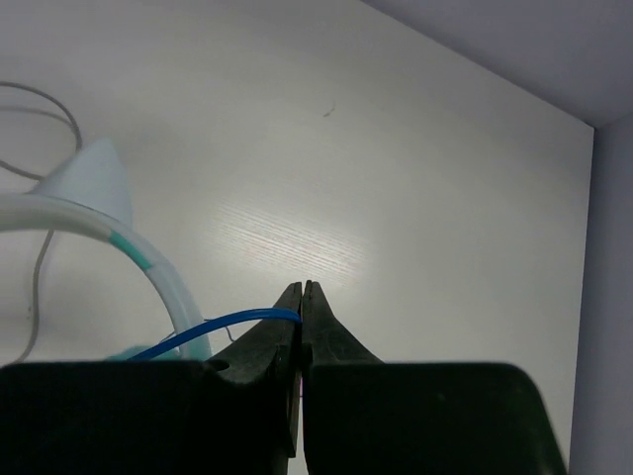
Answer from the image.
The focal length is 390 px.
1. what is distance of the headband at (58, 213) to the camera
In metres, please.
It's roughly 0.172 m from the lens.
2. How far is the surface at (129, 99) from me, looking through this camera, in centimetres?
That's 41.6 cm.
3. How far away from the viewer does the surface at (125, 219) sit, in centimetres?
Maybe 19.0 cm.
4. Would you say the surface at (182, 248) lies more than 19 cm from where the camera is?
Yep.
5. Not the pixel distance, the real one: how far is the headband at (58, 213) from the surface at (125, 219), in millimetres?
It comes to 28 mm.
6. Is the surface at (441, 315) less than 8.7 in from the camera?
Nope.
